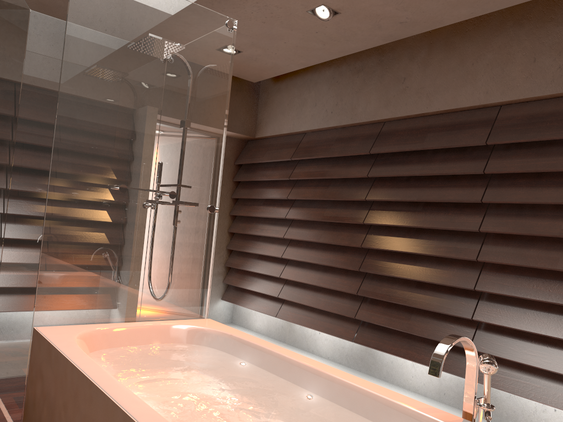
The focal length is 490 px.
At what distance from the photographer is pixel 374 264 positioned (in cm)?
381

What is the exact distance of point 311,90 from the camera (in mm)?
4668

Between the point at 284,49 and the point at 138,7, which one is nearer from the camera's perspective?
the point at 138,7

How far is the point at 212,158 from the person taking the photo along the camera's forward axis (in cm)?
272

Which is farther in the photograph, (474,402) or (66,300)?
(66,300)

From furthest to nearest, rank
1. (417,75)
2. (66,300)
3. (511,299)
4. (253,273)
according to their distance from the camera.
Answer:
(253,273)
(417,75)
(511,299)
(66,300)

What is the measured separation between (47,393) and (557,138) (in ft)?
9.54

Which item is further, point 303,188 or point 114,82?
point 303,188

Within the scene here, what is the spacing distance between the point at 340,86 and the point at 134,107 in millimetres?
2385

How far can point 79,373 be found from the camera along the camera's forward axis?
164 cm

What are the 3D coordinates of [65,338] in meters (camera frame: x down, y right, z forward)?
(0.53, -0.89, 2.00)

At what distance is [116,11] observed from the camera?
7.73 ft

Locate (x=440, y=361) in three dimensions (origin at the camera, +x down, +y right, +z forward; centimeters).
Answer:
(44, 46, 142)

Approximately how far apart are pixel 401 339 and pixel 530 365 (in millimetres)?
950

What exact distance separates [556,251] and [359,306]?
1552mm

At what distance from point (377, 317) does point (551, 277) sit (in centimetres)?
129

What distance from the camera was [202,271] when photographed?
2.70 meters

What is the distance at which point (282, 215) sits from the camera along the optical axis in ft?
15.5

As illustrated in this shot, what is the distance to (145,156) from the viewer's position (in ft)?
8.11

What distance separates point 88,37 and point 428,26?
86.9 inches

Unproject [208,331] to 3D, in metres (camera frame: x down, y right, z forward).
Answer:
(0.61, -0.37, 2.47)

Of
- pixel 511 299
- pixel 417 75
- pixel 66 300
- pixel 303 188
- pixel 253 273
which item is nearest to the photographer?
pixel 66 300

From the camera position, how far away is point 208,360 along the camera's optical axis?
7.17 feet
